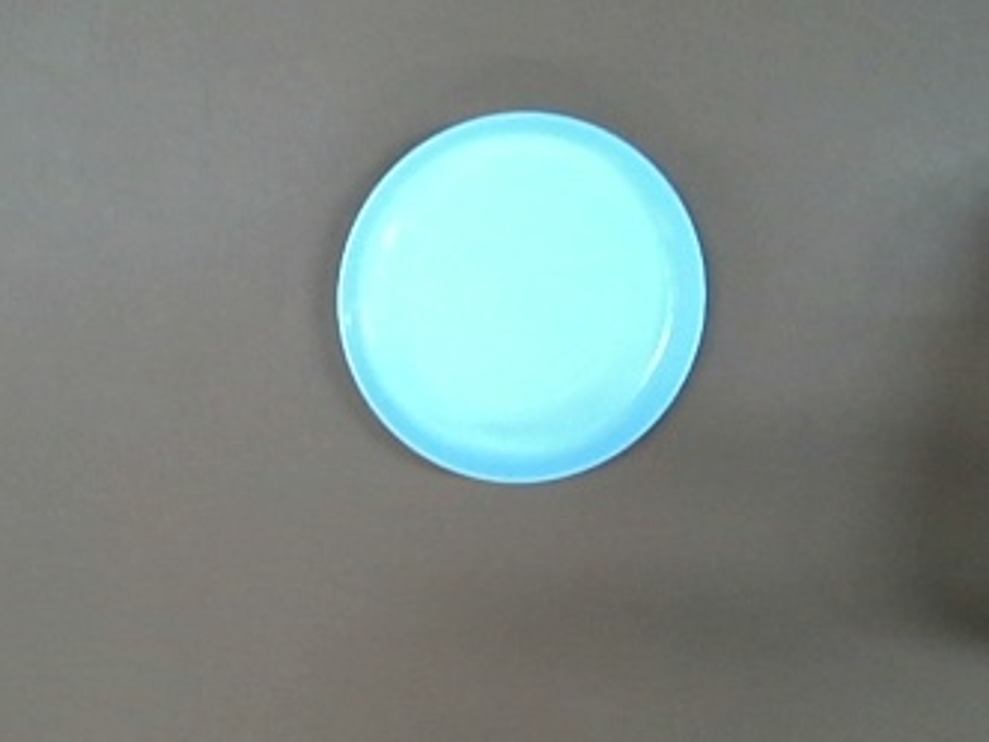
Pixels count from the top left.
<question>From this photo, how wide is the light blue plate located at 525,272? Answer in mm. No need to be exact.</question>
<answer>185mm</answer>
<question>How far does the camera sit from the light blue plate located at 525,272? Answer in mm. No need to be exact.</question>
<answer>592mm</answer>
